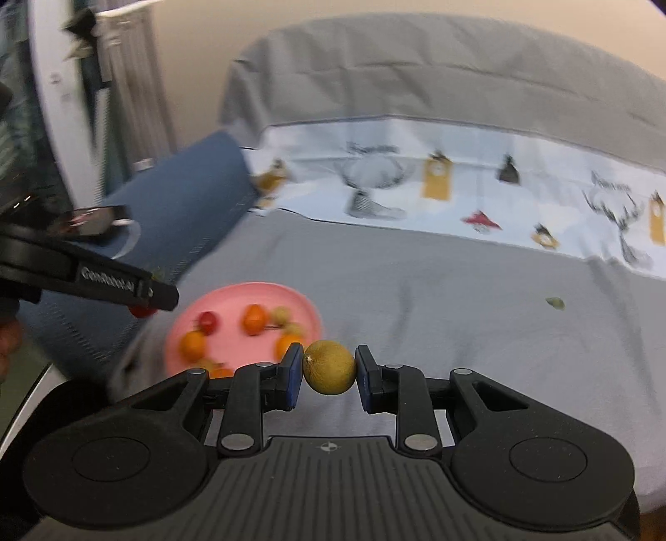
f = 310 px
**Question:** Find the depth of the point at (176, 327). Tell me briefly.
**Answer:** Looks like 14.9 inches.

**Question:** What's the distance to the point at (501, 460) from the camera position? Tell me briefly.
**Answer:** Depth: 1.8 inches.

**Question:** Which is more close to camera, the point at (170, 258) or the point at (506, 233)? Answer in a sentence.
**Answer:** The point at (170, 258) is in front.

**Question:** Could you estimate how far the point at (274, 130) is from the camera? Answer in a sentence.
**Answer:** It's 26.0 inches away.

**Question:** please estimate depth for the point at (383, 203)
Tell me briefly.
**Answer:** About 25.0 inches from the camera.

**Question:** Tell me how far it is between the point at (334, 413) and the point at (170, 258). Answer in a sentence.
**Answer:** It comes to 13.4 inches.

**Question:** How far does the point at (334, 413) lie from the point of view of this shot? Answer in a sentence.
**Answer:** I'd estimate 12.0 inches.

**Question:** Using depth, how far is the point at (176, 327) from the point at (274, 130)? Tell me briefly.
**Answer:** ~19.9 inches

